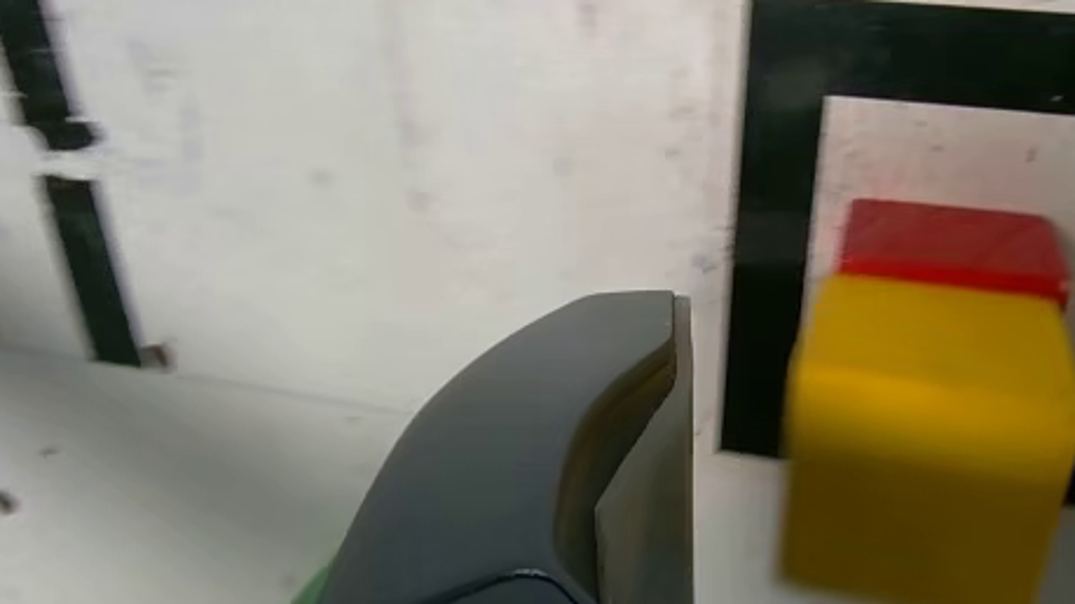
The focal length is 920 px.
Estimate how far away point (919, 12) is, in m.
0.175
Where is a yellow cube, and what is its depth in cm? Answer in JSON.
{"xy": [937, 399], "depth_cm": 13.0}
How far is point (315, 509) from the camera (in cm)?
27.6
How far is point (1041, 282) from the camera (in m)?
0.158
